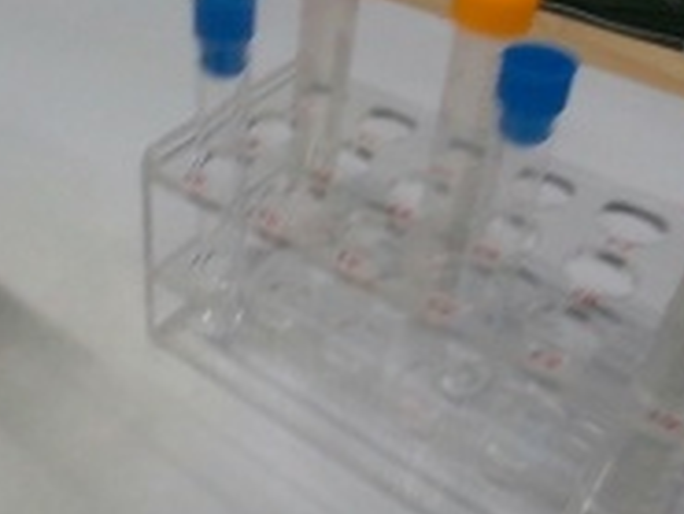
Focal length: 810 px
Operator: distance camera the point at (256,146)
a. 8.9 in
b. 4.1 in
Robot: a.
Operator: closer one? the point at (290,94) / the point at (342,197)
a. the point at (342,197)
b. the point at (290,94)
Robot: a.
Operator: What distance separates the point at (227,327) from the camera?
a. 9.8 in
b. 7.0 in
Robot: a.
